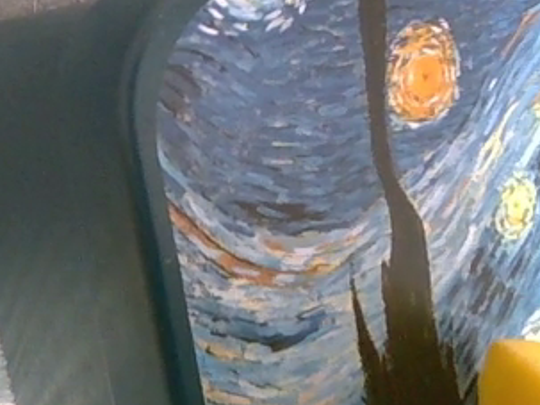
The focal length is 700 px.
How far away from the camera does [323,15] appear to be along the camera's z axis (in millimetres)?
74

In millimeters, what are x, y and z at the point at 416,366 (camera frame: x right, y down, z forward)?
(17, 20, 93)

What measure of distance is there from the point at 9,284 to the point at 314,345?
0.188ft

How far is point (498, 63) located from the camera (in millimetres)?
94

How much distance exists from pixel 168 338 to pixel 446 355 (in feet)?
0.136

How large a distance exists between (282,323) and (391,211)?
0.062 ft

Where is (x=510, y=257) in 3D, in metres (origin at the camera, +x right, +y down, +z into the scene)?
(0.031, 0.007, 0.102)

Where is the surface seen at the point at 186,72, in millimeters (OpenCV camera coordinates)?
(-8, -12, 65)

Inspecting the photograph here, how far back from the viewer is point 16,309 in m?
0.114

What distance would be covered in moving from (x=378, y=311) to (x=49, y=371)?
0.053 metres

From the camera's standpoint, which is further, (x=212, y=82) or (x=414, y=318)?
(x=414, y=318)

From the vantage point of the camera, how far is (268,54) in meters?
0.071

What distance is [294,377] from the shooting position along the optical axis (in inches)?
3.17

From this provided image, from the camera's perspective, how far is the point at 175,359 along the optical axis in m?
0.071

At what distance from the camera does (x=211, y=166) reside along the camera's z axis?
0.069m

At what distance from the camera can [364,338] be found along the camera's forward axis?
0.283 feet

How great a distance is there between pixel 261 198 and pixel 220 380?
0.019m

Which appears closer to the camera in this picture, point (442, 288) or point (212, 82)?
point (212, 82)

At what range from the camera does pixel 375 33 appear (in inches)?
3.13

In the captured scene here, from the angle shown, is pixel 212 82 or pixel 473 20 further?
pixel 473 20
